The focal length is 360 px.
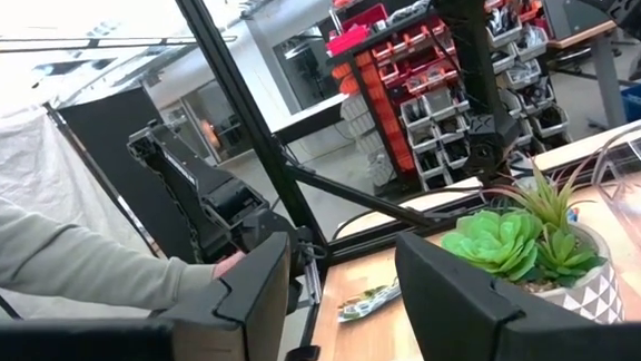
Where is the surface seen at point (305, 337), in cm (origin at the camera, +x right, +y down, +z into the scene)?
(-2.5, 25.7, 58.5)

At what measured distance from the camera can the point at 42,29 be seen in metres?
2.812

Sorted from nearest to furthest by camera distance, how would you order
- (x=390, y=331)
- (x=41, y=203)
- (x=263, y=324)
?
(x=263, y=324), (x=390, y=331), (x=41, y=203)

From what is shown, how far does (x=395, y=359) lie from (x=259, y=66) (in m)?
4.984

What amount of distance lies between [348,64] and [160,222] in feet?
6.005

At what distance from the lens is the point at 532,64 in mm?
1964

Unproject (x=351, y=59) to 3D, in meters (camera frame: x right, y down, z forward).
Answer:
(0.207, -0.829, 2.482)

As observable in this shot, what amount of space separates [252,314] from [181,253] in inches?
117.66

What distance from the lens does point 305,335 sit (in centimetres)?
58.8

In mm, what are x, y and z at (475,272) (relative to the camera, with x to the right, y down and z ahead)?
(33, 20, 77)

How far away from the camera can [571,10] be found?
1891 millimetres

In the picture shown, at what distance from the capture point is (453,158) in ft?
7.337

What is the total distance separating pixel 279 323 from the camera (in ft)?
0.285

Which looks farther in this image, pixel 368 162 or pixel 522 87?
pixel 368 162

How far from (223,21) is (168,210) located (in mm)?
3162

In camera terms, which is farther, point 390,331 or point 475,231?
point 390,331

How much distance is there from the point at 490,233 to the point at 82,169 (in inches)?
101.61

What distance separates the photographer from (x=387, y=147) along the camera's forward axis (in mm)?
2688

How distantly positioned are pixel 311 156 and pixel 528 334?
4936 mm

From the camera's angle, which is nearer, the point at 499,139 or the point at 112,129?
the point at 499,139

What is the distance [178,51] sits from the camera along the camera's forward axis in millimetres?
4618

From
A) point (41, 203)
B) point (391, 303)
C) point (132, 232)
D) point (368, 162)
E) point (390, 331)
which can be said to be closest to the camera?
point (390, 331)

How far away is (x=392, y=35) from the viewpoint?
7.219 feet
